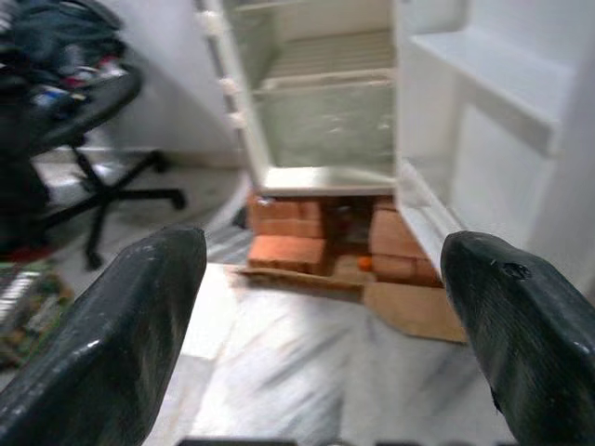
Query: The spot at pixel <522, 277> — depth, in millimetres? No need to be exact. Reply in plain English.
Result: Seen from the camera, the spot at pixel <522, 277> lies at a depth of 69 mm.
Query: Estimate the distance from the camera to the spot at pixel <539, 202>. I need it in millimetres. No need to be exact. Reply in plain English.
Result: Looking through the camera, the spot at pixel <539, 202> is about 361 mm away.
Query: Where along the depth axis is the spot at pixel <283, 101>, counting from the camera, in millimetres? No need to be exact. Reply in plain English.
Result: The distance between the lens and the spot at pixel <283, 101> is 878 mm.
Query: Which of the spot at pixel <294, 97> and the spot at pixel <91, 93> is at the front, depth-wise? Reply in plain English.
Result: Comparing how far the spot at pixel <294, 97> and the spot at pixel <91, 93> are from the camera, the nearer is the spot at pixel <294, 97>.
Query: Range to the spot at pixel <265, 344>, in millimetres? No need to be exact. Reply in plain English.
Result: The distance between the lens and the spot at pixel <265, 344> is 900 mm.
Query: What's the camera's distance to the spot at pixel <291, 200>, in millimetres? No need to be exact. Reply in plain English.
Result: In camera coordinates, the spot at pixel <291, 200> has a depth of 984 mm.
